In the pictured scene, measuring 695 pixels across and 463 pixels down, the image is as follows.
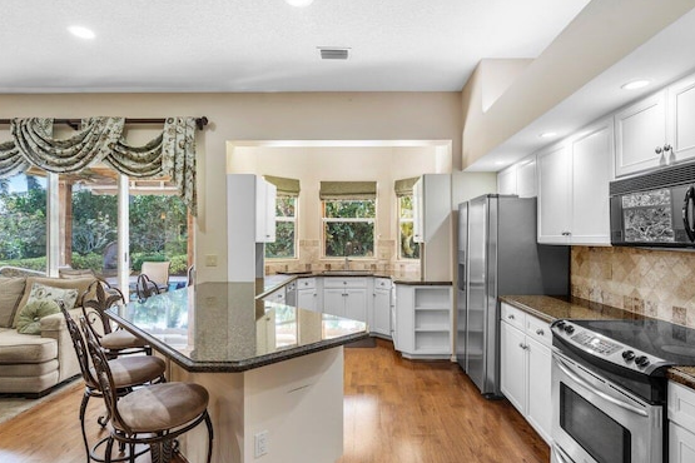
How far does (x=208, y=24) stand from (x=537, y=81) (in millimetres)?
2276

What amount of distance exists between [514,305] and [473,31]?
206 cm

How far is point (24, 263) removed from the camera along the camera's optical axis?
4674 millimetres

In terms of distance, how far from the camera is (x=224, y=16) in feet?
9.43

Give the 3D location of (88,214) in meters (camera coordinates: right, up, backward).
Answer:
(-3.01, 0.19, -4.72)

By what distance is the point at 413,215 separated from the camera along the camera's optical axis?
17.4 ft

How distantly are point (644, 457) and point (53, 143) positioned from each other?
530 centimetres

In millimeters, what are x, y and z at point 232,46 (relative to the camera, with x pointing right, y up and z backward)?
(-932, 1489, -3342)

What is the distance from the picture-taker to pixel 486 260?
3.42 meters

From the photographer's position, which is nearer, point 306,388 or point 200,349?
point 200,349

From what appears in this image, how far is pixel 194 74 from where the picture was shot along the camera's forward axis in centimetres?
391

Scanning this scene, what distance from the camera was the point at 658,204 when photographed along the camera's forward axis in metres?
1.92

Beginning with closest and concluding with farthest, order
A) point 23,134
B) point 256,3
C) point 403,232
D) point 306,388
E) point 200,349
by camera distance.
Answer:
point 200,349 → point 306,388 → point 256,3 → point 23,134 → point 403,232

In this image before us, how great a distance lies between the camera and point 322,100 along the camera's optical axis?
14.6 ft

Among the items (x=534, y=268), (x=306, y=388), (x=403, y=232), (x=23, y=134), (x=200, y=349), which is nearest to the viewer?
(x=200, y=349)

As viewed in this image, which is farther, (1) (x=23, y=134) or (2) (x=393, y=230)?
(2) (x=393, y=230)

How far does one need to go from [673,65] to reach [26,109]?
5479mm

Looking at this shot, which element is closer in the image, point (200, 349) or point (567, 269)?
point (200, 349)

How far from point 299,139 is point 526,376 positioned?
10.2 feet

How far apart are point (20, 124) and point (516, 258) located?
5021mm

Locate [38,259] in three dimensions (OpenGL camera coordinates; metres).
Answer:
(-3.57, -0.33, -4.68)

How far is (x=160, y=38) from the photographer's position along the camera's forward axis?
3.19 meters

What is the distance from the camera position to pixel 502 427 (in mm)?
2902
